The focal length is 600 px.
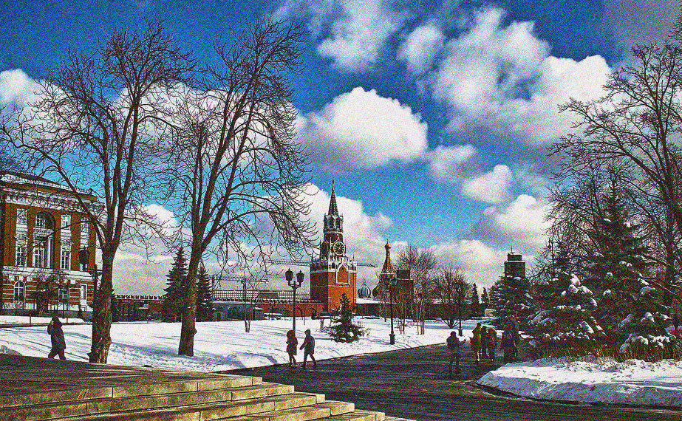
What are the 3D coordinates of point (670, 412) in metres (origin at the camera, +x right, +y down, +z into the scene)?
(6.98, 4.27, 12.76)

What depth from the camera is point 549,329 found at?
24.7 m

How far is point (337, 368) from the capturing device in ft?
82.9

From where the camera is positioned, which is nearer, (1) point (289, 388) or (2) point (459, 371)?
(1) point (289, 388)

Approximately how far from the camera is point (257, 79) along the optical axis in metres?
23.0

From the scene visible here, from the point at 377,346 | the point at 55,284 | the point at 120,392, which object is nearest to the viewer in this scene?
the point at 120,392

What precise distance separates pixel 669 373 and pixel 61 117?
1947cm

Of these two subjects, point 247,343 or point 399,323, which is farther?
point 399,323

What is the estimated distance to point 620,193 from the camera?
24999 millimetres

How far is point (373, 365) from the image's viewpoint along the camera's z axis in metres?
27.5

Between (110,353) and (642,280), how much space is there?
71.7 feet

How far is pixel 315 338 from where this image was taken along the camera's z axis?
4111 centimetres

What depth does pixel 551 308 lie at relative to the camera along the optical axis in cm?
2413

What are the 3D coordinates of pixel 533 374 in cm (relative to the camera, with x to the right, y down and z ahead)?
(601, 511, 1888)

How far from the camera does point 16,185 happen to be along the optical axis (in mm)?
20678

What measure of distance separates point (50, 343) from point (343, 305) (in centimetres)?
1968

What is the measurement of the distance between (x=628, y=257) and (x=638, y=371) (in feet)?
24.9

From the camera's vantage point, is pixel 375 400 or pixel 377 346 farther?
pixel 377 346

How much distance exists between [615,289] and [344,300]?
88.3 feet

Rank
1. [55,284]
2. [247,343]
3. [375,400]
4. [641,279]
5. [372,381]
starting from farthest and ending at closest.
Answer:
1. [55,284]
2. [247,343]
3. [641,279]
4. [372,381]
5. [375,400]

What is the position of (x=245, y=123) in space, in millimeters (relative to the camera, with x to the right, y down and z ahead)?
(-3652, -3338, 23151)

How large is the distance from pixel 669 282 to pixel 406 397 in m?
16.4

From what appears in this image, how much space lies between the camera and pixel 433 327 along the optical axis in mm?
76076
